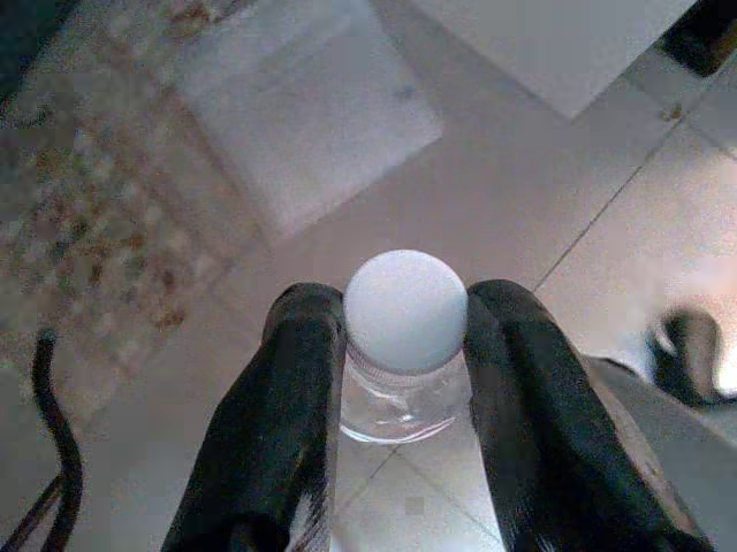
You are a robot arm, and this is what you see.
1. Can the hand, opened 5 centimetres, get around the white cap at (405, 304)?
[a] No
[b] Yes
b
2. Estimate how far from the lens the white cap at (405, 304) is.
[a] 9 centimetres
[b] 5 centimetres
a
